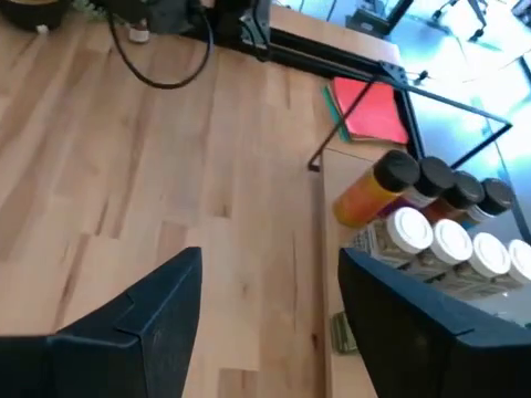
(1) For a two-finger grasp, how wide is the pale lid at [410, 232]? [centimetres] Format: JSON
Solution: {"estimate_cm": 4.5}
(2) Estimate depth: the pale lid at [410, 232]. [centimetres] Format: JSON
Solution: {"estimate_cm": 34.9}
